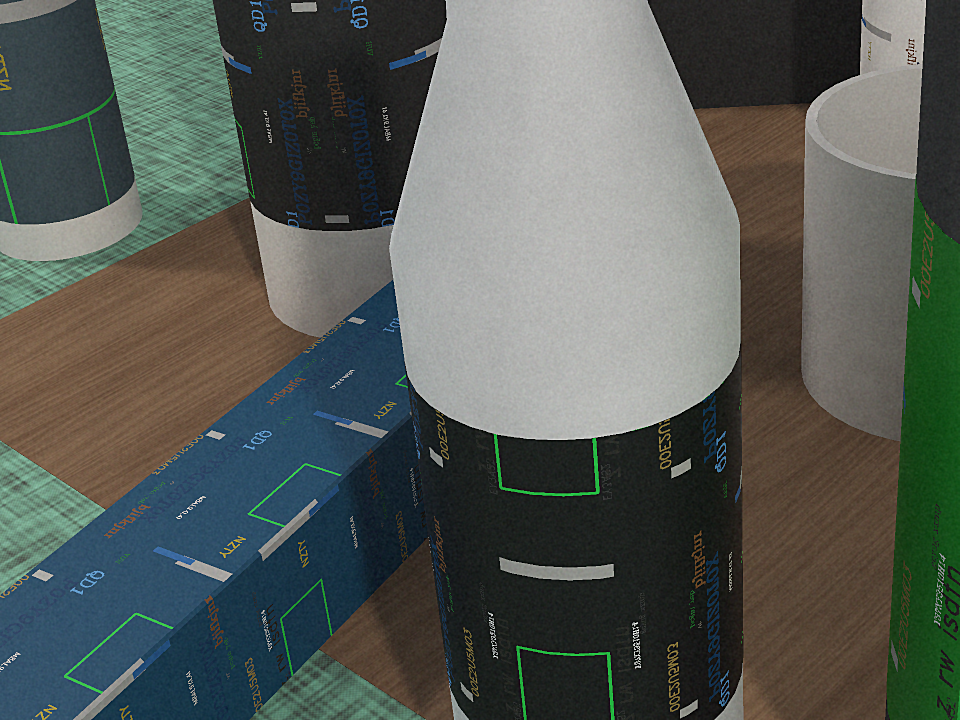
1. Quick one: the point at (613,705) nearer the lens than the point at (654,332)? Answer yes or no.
no
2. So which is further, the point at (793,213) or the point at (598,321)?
Looks like the point at (793,213).
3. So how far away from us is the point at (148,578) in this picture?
The camera is 36.4 cm from the point at (148,578).
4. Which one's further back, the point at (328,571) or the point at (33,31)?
My answer is the point at (33,31).
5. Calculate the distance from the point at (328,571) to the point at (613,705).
~11.5 cm
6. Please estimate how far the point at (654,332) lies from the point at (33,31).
About 35.5 cm apart.
